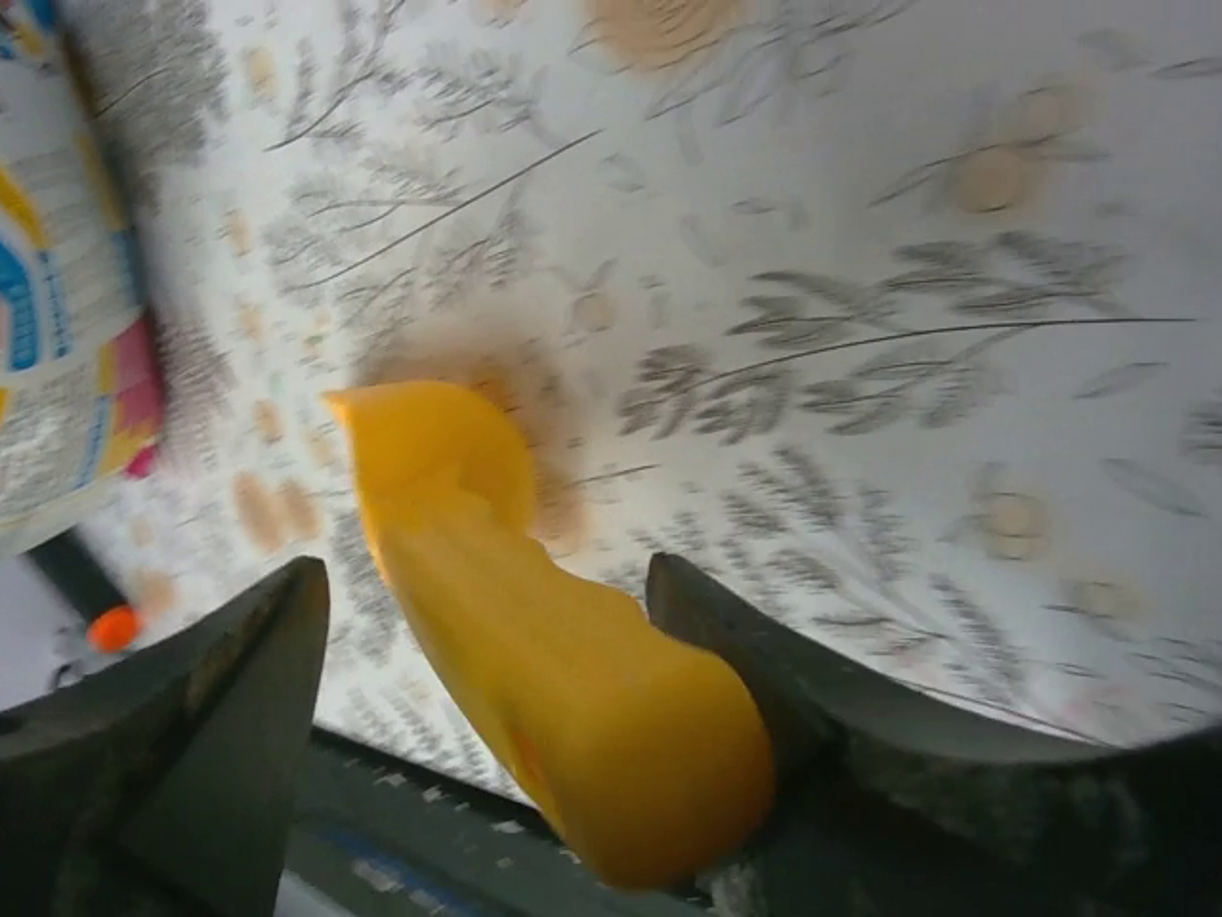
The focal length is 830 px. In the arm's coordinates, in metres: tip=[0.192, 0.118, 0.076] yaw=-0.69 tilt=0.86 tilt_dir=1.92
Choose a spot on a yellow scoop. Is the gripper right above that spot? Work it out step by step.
Yellow scoop: at (642, 753)
Going straight down, the gripper lands at: (706, 445)
Error right in the picture ≈ 0.059 m, ignoring height (the point only appears left of the landing spot because of the viewpoint)
Error up in the picture ≈ 0.026 m, ignoring height (the point only appears below the landing spot because of the viewpoint)
Picture right, in the arm's axes = (cos(yaw), sin(yaw)) = (cos(-0.69), sin(-0.69)) = (0.771, -0.637)
Picture up, in the arm's axes = (-sin(yaw), cos(yaw)) = (0.637, 0.771)
Move = error right * picture right + error up * picture up = 0.059 * (0.771, -0.637) + 0.026 * (0.637, 0.771) = (0.062, -0.018) m
New position = tip + move = (0.192, 0.118) + (0.062, -0.018) = (0.254, 0.100) m
Length of the move = sqrt(0.062^2 + (-0.018)^2) = 0.065 m
Lined up (within 0.02 m)? 0.065 >= 0.02, so no
